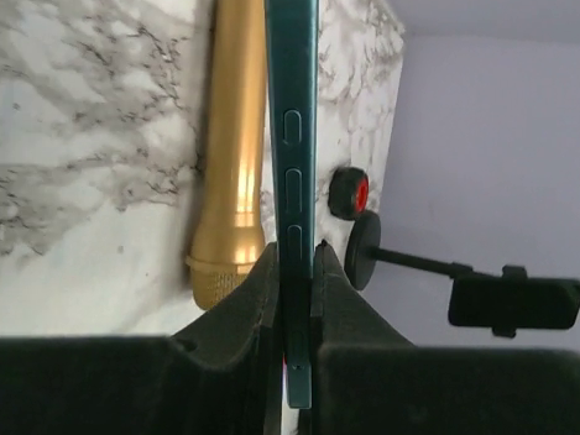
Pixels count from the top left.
point (103, 206) depth estimate (m): 0.24
camera depth of point (423, 8) (m): 0.60
depth to point (178, 253) (m): 0.30
which farther point (417, 281) vs the held phone at (293, 76): point (417, 281)
true distance the held phone at (293, 76) to point (423, 8) (m): 0.59
